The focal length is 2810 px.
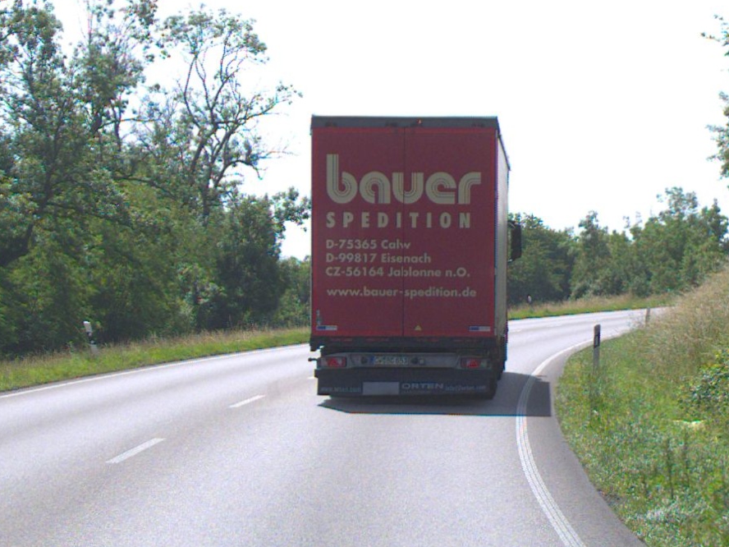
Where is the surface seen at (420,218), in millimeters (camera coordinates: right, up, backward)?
(745, 733, -37550)

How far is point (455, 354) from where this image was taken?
37664 millimetres

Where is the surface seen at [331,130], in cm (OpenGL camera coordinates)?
(-44, 188, -3715)

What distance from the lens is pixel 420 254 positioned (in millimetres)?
37554

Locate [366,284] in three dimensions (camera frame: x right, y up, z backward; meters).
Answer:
(0.02, -0.15, -37.62)

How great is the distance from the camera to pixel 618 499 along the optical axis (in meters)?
21.1

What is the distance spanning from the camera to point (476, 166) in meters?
37.5

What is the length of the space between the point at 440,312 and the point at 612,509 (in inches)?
689

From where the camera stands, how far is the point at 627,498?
826 inches

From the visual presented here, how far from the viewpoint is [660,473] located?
22992 millimetres

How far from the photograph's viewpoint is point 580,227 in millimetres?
37545

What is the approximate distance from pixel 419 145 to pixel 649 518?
60.8 feet

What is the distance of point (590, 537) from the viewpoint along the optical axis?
58.6ft

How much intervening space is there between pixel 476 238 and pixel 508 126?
154cm

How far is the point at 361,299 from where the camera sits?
123 ft

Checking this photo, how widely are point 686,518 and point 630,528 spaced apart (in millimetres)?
421
